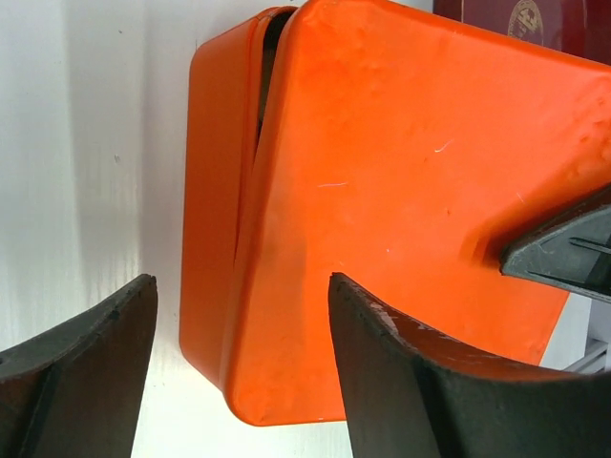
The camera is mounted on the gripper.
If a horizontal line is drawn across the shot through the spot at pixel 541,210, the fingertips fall below it.
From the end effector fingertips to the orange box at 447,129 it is 4.2 in.
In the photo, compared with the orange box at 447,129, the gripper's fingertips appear lower.
